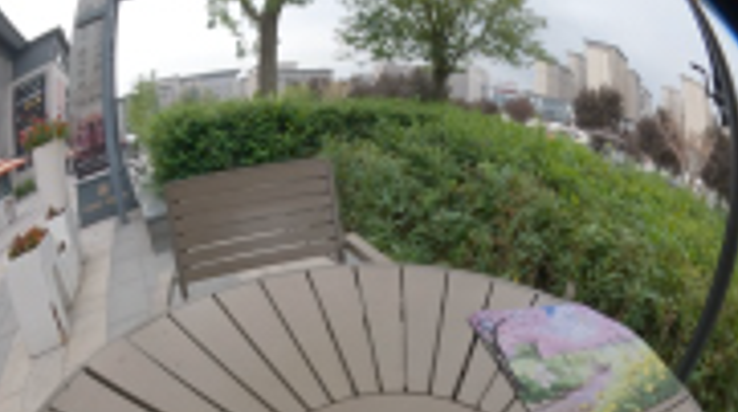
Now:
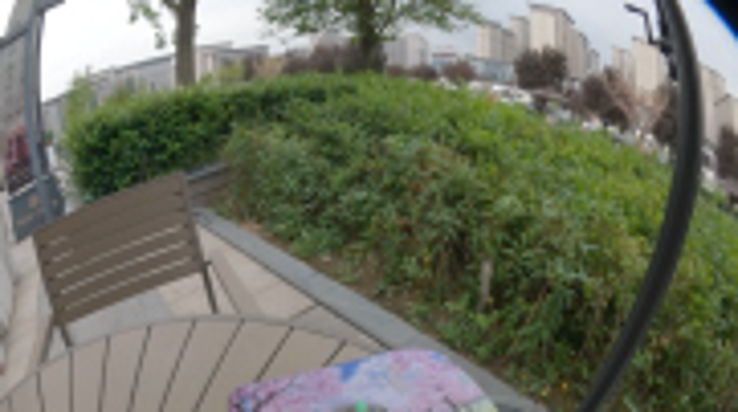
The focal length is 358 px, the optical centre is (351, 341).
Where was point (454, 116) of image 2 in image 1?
[534, 149]
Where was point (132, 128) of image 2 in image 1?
[222, 128]
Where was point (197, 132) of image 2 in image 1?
[285, 142]
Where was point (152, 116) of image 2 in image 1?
[242, 119]
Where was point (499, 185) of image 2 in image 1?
[581, 215]
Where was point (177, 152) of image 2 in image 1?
[263, 159]
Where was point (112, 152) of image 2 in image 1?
[198, 149]
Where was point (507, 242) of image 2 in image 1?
[589, 267]
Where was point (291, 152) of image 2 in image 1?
[387, 169]
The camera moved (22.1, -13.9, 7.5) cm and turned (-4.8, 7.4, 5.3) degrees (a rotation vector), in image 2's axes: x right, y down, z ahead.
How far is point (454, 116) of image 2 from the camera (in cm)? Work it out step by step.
Match in image 1: (534, 149)
Lens distortion: too large to triangulate
Estimated depth ≈ 210.6 cm
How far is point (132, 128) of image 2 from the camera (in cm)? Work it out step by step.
Match in image 1: (222, 128)
Lens distortion: too large to triangulate
Estimated depth ≈ 223.9 cm
